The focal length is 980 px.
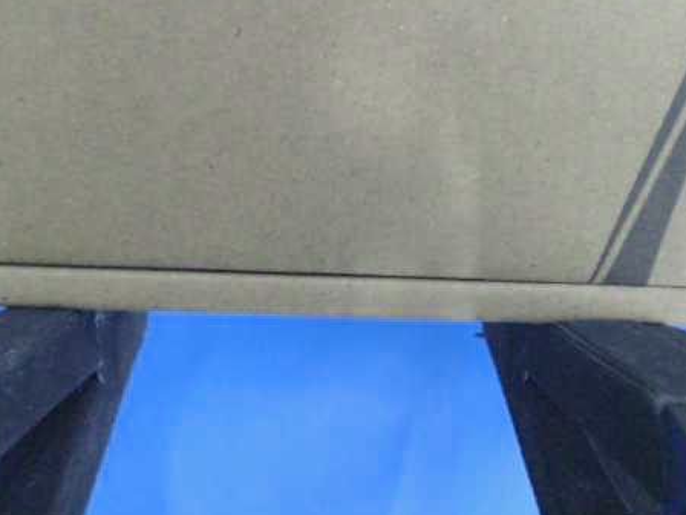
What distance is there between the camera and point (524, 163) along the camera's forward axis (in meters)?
0.116

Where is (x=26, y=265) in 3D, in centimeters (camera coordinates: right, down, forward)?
(-3.9, 0.1, 12.0)

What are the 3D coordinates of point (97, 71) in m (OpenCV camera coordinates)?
(-0.029, -0.022, 0.115)

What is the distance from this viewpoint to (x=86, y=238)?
0.390 feet

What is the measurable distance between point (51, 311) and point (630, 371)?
68 millimetres

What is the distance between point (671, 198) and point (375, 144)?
1.42 inches

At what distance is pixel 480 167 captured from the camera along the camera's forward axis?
0.116 meters

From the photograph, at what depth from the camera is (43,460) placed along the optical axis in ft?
0.414

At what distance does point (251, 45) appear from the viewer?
0.113 meters

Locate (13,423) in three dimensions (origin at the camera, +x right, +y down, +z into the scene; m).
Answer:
(-0.035, 0.018, 0.105)

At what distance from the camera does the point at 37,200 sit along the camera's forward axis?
4.65 inches

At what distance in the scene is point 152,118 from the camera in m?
0.116

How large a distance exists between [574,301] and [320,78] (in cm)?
4.1

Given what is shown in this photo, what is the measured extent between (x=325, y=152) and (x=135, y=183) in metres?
0.023

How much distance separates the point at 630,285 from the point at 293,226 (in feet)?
0.137

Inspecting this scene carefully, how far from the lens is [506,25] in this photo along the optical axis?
112mm

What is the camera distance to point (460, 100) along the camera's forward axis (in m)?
0.114
